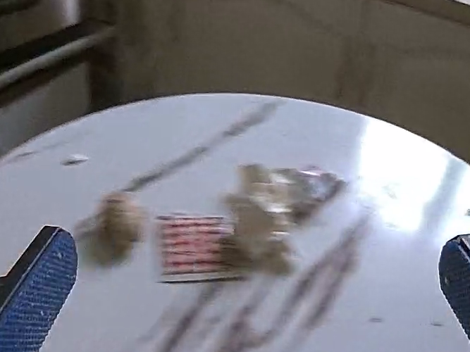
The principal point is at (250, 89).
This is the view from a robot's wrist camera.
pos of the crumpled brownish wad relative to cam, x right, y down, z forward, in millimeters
(-109, 93, 344)
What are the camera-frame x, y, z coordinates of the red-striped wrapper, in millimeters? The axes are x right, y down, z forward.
(-48, 105, 345)
